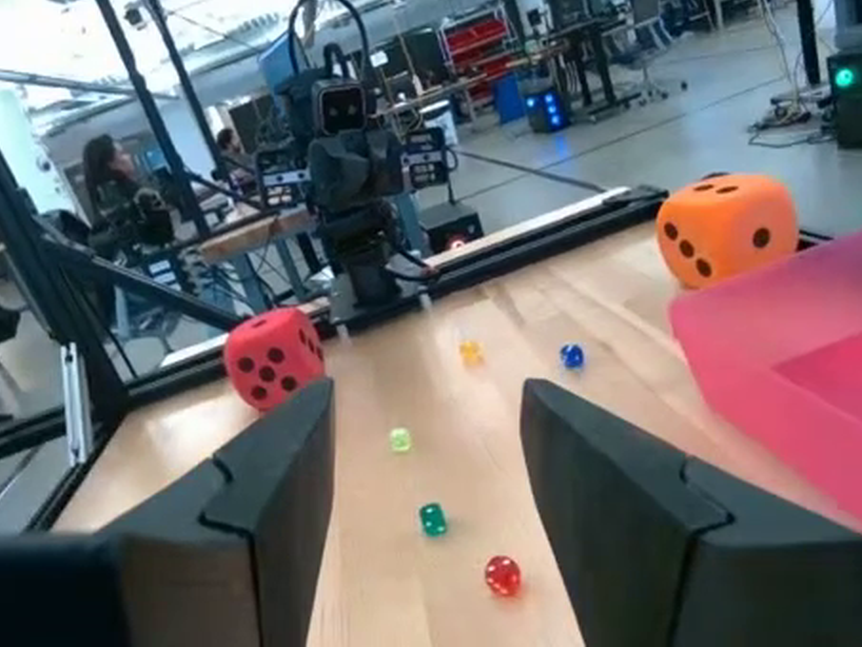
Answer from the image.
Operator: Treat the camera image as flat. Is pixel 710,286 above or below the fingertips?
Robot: above
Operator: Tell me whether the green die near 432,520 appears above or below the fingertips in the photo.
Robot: below
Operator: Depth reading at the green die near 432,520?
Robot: 375 millimeters
